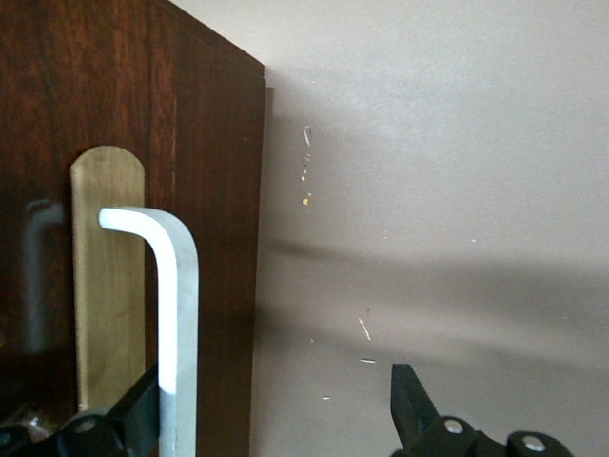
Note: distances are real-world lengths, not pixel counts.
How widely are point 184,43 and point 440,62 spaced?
148 millimetres

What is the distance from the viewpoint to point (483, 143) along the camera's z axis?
0.220 meters

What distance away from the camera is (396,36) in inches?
9.05

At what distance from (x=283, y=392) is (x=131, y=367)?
0.533 feet

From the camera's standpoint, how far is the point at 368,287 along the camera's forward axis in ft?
0.844

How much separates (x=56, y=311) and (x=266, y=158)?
176mm

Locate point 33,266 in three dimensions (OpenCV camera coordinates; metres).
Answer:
(-0.089, 0.011, 0.119)

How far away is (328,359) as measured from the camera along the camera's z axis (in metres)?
0.275

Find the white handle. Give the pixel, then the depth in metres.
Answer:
(176, 314), 0.125 metres

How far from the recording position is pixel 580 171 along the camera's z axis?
0.671 ft

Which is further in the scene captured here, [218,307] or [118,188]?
[218,307]

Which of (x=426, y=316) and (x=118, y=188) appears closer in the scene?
(x=118, y=188)

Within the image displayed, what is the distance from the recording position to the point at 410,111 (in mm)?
232

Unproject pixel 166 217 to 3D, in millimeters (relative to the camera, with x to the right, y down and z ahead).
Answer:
(-50, -5, 130)

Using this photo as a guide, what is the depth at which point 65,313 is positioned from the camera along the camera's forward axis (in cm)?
13.0

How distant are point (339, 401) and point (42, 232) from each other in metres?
0.230

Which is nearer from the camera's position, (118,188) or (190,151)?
(118,188)

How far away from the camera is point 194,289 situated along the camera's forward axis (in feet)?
0.426
